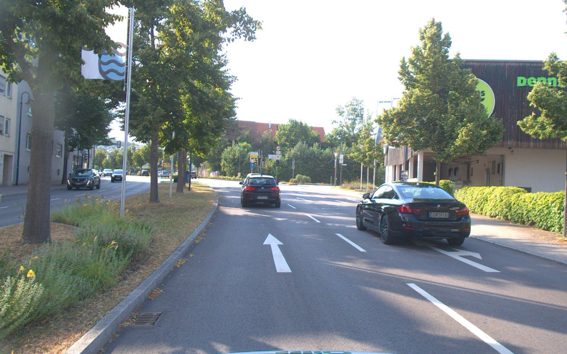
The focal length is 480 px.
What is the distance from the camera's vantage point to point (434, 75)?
2286 centimetres

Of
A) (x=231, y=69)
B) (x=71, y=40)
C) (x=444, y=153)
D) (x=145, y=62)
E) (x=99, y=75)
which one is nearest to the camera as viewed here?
(x=71, y=40)

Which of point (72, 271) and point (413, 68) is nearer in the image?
point (72, 271)

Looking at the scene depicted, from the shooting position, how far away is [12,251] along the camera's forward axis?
210 inches

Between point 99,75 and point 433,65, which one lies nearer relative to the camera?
point 99,75

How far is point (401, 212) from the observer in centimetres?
1003

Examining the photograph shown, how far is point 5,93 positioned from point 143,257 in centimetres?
3225

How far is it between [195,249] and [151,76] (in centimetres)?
1243

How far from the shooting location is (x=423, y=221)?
978 cm

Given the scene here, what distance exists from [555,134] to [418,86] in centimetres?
1276

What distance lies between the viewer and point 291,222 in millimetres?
15368

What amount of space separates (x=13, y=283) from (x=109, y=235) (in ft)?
10.6

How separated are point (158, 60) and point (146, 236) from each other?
1063 cm

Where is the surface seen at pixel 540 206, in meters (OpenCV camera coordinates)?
(7.44, 0.90, 14.07)

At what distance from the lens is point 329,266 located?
8.13 meters

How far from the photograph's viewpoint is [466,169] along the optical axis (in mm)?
44577

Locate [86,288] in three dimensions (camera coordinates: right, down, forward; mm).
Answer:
(-2340, 1271, 5530)

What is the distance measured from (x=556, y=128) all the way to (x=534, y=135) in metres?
1.45

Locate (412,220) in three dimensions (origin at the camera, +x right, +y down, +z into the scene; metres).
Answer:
(2.56, 0.91, 9.80)

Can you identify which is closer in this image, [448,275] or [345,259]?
[448,275]

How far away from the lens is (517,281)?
284 inches

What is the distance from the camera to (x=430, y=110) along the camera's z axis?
23359 millimetres

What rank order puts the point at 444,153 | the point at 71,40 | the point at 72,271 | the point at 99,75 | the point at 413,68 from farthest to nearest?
the point at 413,68 > the point at 444,153 > the point at 99,75 > the point at 71,40 > the point at 72,271
